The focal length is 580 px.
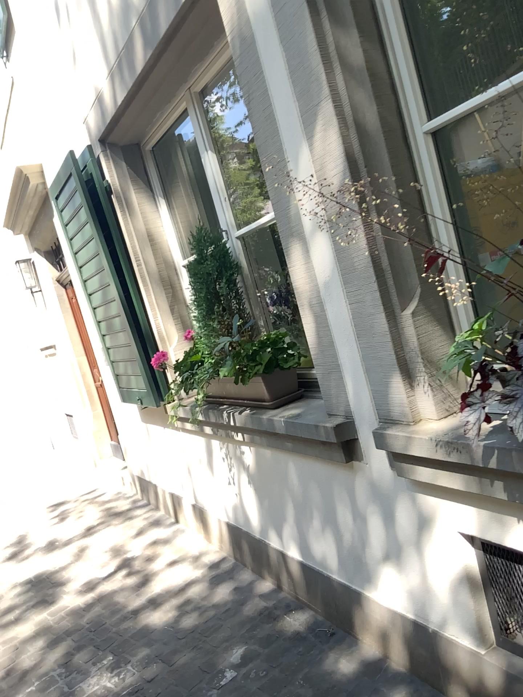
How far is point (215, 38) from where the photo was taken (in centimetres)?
219

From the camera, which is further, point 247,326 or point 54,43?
point 54,43

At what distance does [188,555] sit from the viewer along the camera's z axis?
336 centimetres

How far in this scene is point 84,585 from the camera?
3.40 metres

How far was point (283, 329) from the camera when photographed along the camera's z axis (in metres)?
2.72

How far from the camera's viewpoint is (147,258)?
3275 mm

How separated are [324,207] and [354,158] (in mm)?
193

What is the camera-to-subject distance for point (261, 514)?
269 cm

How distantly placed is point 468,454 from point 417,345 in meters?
0.33

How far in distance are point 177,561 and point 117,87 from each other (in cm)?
253

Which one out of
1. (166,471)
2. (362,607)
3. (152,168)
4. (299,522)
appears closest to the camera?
(362,607)

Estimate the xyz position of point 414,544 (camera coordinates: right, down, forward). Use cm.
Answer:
(46, 60, 175)

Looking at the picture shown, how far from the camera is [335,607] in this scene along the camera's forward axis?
228 centimetres

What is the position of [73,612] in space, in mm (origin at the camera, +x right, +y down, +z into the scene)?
(-1010, 1424, 3109)

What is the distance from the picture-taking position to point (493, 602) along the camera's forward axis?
1.61 metres

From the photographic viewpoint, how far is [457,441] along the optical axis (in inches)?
56.1

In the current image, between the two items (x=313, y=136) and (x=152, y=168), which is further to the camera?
(x=152, y=168)

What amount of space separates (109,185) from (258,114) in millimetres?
1665

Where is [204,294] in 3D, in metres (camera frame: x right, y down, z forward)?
(-0.26, -0.23, 2.61)

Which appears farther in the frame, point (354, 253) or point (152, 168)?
point (152, 168)

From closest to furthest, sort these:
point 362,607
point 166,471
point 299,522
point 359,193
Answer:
point 359,193 < point 362,607 < point 299,522 < point 166,471

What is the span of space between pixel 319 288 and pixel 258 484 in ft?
3.77

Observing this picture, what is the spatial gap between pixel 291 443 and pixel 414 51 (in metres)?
1.41
